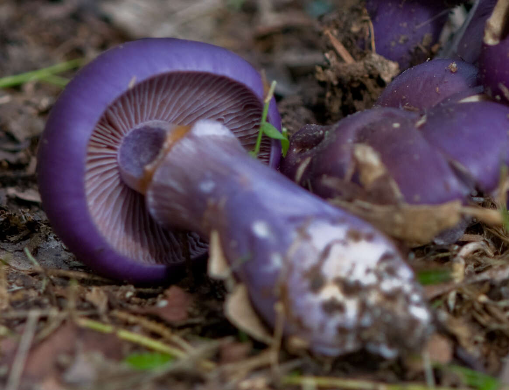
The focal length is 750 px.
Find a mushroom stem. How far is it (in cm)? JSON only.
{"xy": [289, 247], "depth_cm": 15.3}
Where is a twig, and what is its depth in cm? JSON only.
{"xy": [155, 329], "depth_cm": 15.9}
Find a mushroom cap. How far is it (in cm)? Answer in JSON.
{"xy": [112, 114], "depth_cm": 17.7}
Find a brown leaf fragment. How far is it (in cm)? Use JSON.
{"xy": [407, 218], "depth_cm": 15.9}
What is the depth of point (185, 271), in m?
0.193
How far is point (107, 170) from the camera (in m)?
0.189
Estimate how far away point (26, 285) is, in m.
0.185
